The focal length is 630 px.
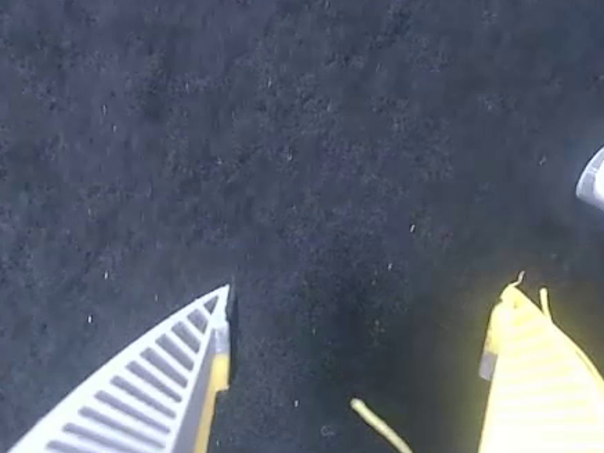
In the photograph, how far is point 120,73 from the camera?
0.557 ft

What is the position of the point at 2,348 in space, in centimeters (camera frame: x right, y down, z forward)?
(-7.7, 3.2, 16.4)

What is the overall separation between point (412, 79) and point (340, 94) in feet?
0.071

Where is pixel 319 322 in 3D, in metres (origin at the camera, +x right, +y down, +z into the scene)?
(0.005, 0.026, 0.173)

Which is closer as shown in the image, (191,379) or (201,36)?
(191,379)

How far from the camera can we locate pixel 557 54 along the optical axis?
18.6cm

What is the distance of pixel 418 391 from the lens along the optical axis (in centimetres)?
17.6

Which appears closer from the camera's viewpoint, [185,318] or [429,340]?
[185,318]

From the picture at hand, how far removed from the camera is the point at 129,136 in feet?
0.554

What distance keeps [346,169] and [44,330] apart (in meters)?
0.091

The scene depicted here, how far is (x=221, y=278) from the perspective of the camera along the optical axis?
0.559ft

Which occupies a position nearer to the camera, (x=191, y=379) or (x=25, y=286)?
(x=191, y=379)

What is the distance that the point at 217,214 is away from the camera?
171mm

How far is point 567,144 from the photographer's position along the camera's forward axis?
184 millimetres

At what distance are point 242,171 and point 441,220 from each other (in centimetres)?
5.8

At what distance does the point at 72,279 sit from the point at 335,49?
0.313ft

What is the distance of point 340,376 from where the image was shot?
0.570ft

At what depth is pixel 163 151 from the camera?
170 mm

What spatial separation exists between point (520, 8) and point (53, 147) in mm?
139

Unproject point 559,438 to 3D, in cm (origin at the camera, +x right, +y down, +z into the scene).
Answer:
(3.5, 2.9, 8.7)

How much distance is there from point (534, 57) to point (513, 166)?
0.109 feet
